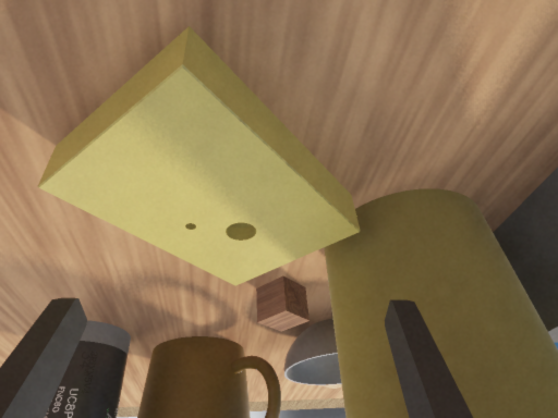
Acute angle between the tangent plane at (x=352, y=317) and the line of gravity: 2°
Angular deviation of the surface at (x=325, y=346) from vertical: 9°
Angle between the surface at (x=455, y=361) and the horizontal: 89°
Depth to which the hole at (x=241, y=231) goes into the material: 7mm
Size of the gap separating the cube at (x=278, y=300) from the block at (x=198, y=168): 42mm
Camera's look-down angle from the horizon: 38°
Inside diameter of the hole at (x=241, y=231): 13mm
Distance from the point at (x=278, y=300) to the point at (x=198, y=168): 129mm
